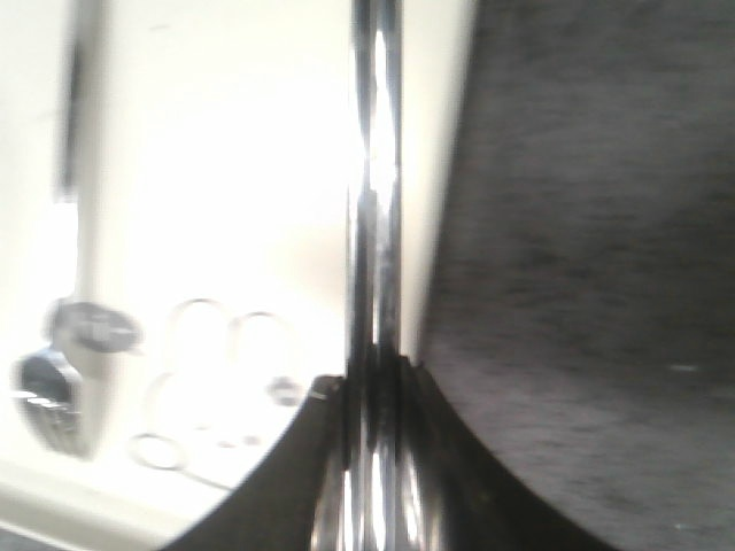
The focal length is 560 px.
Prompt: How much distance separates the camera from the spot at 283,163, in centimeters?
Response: 18.8 centimeters.

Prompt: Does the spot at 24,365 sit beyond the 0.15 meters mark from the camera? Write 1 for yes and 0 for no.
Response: 1

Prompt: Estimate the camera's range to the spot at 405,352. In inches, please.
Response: Close to 7.4 inches.

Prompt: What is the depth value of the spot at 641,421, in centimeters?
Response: I'd estimate 18.1 centimeters.

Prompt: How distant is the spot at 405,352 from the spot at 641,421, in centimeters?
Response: It comes to 7.7 centimeters.

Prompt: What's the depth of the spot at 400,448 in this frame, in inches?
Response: About 4.2 inches.

